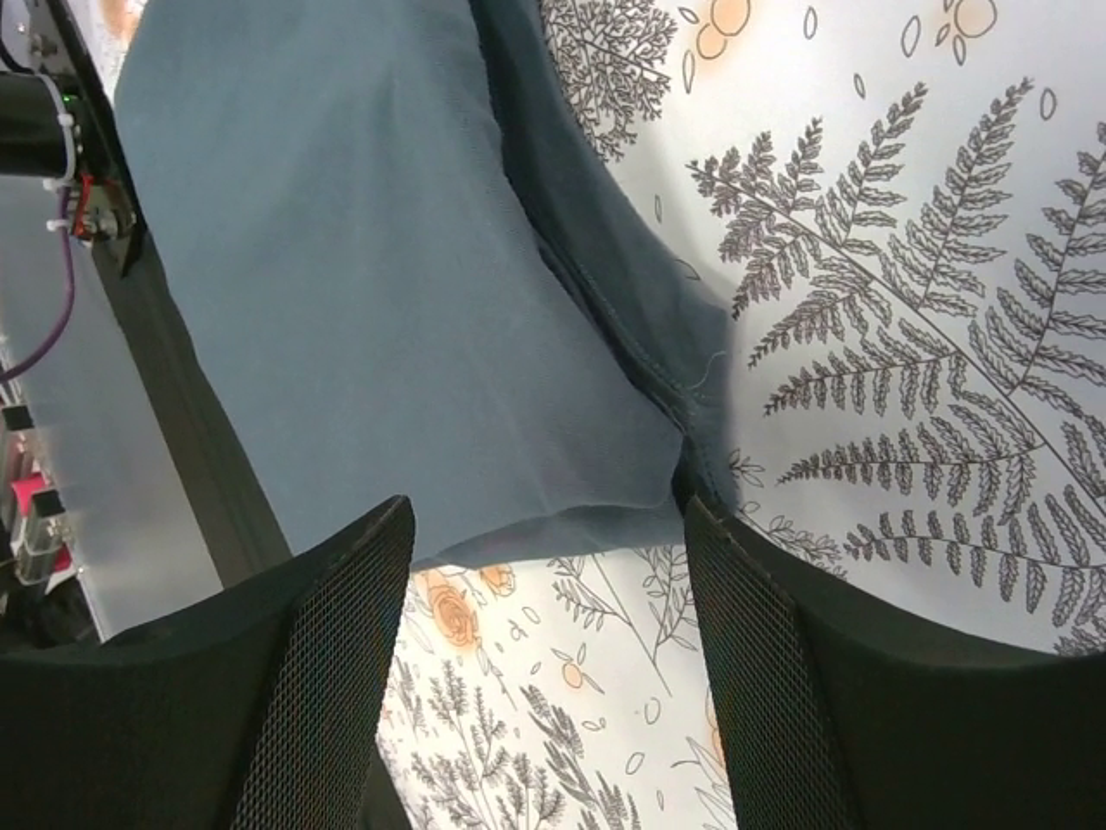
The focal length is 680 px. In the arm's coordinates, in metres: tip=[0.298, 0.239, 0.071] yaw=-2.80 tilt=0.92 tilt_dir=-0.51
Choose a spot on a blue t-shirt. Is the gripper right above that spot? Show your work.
Blue t-shirt: pixel (346, 258)
Where the gripper would land: (636, 475)
Offset right in the picture ≈ -0.100 m
Offset up in the picture ≈ 0.054 m
Picture right, in the arm's axes = (cos(yaw), sin(yaw)) = (cos(-2.80), sin(-2.80)) = (-0.942, -0.335)
Picture up, in the arm's axes = (-sin(yaw), cos(yaw)) = (0.335, -0.942)
Move = offset right × picture right + offset up × picture up = -0.100 × (-0.942, -0.335) + 0.054 × (0.335, -0.942) = (0.112, -0.017) m
Goal = tip + move = (0.298, 0.239) + (0.112, -0.017) = (0.410, 0.222) m
Distance to move = √(0.112² + (-0.017)²) = 0.113 m
Lined up (within 0.02 m)? 0.113 ≥ 0.02, so no
